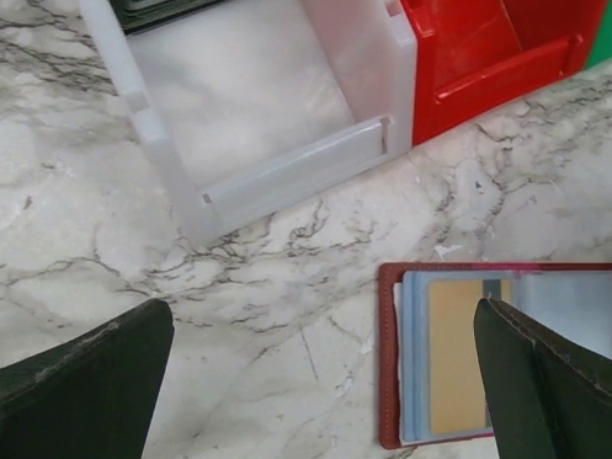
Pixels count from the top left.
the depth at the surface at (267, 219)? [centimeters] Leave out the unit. 28.8
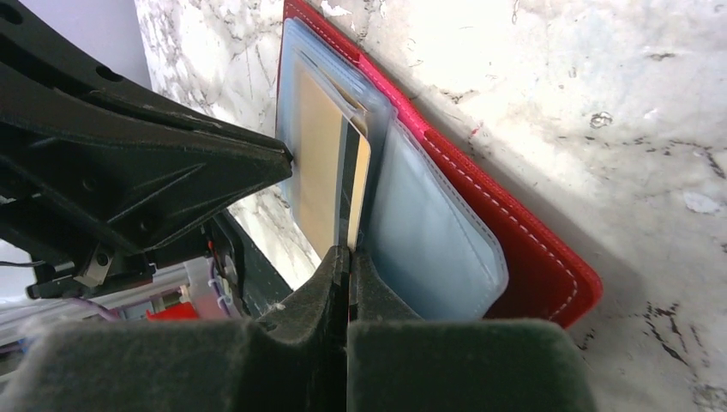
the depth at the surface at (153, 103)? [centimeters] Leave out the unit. 15.6
